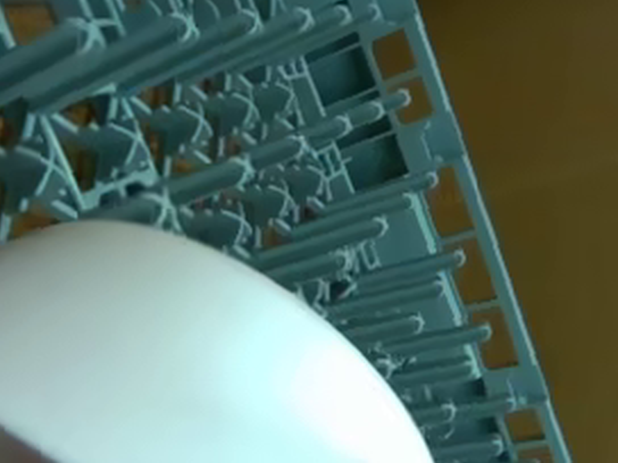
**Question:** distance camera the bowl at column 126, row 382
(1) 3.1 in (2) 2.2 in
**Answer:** (1)

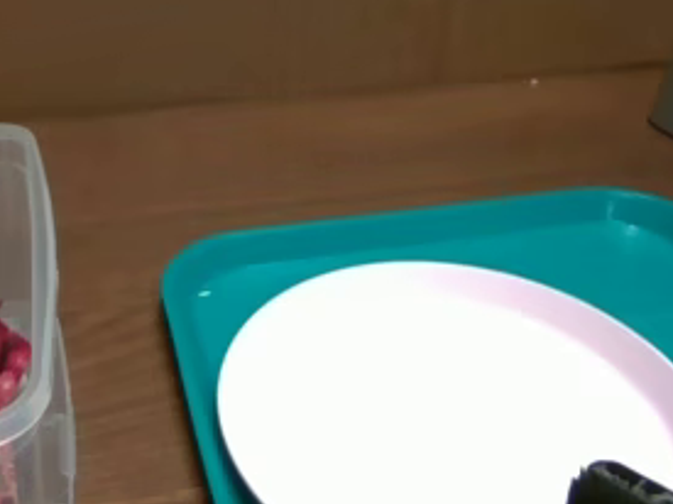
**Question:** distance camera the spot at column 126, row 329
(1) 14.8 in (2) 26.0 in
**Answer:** (1)

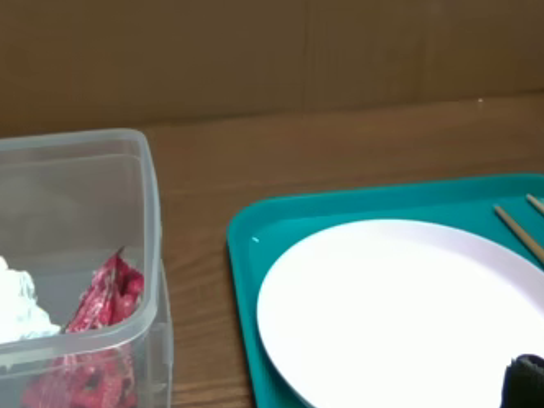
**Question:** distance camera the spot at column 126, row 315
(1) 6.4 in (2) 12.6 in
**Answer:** (2)

